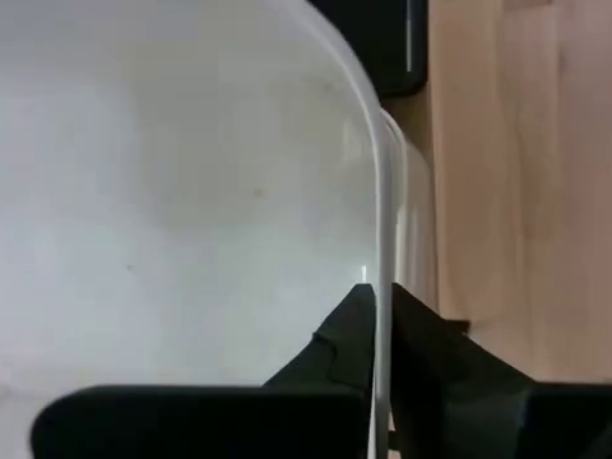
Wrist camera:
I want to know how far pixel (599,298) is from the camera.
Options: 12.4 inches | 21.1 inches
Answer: 12.4 inches
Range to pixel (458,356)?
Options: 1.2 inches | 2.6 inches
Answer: 2.6 inches
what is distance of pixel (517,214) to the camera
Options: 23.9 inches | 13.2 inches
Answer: 13.2 inches
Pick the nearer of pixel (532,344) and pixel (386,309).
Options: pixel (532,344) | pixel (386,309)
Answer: pixel (386,309)
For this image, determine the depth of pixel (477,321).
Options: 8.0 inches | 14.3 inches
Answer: 14.3 inches
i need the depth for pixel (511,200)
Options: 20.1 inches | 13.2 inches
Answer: 13.2 inches
